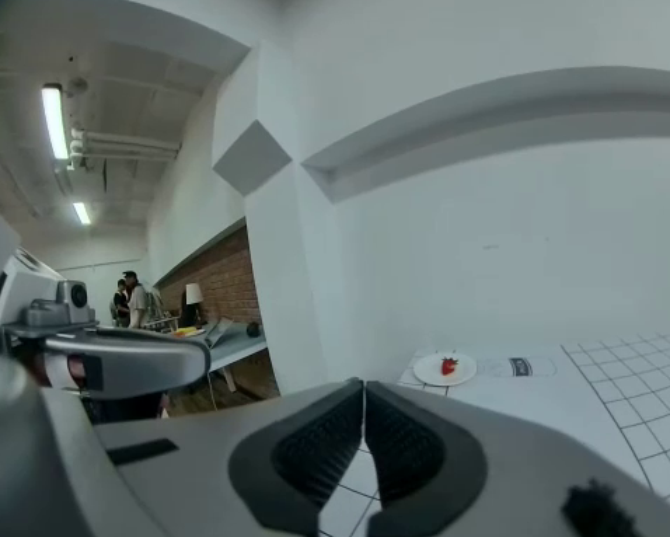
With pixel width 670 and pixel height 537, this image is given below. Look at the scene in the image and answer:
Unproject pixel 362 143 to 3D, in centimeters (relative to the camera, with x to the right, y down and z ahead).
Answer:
(8.8, -44.9, 69.6)

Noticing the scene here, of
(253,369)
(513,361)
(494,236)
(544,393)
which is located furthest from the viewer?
(253,369)

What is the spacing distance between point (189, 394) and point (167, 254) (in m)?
1.845

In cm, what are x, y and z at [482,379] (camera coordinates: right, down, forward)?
(31.3, 24.2, 35.7)

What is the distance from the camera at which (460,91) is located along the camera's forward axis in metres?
0.410

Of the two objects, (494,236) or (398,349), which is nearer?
(494,236)

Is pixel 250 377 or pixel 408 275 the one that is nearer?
pixel 408 275

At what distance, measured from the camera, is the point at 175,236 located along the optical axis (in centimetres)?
222.0

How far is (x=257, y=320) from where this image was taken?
143.5cm

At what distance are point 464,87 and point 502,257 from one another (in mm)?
493

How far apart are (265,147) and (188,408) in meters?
2.273

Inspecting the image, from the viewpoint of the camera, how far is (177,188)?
2127 millimetres

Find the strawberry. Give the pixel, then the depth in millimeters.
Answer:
(449, 368), 416 millimeters

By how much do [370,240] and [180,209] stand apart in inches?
89.25

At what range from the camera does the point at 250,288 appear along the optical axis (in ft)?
4.746

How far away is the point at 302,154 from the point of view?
2.537ft

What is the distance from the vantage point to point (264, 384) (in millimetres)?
1530

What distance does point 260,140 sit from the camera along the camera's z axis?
730 mm
